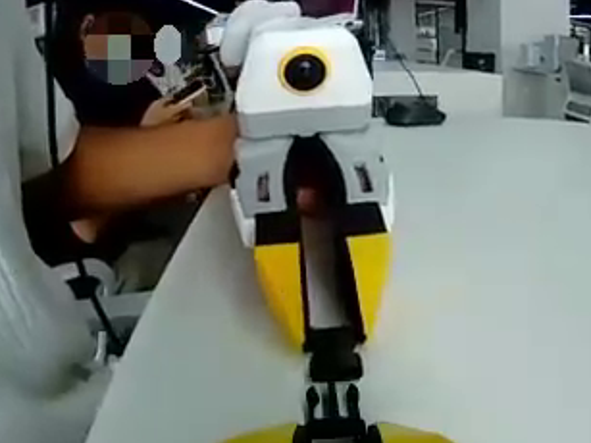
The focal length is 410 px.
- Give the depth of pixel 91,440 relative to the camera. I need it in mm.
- around 127mm
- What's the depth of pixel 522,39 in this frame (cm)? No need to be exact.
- around 383cm
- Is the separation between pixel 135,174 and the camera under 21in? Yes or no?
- yes
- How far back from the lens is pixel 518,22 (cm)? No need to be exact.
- around 377cm
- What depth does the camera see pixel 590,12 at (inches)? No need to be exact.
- around 164in
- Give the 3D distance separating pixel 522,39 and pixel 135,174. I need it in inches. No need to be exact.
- around 192in
